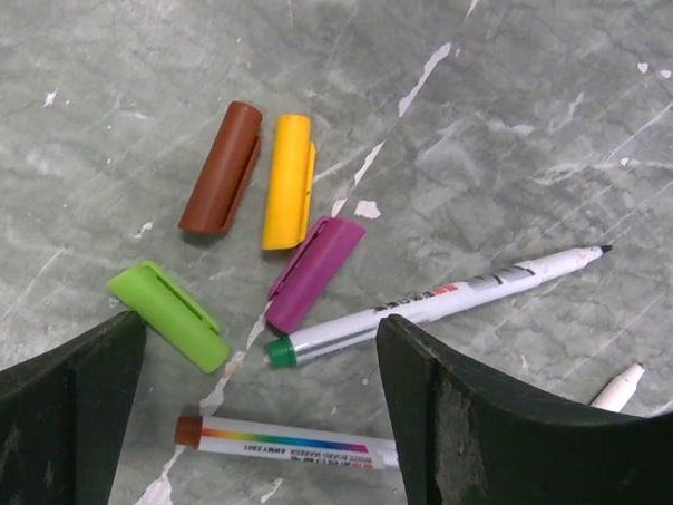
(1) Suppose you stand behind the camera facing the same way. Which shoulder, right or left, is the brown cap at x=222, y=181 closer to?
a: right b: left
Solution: b
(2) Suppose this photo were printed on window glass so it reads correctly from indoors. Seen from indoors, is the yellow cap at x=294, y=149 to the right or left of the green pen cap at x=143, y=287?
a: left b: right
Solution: b
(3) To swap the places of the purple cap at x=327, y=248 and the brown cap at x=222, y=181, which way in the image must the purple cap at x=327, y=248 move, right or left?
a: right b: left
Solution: b
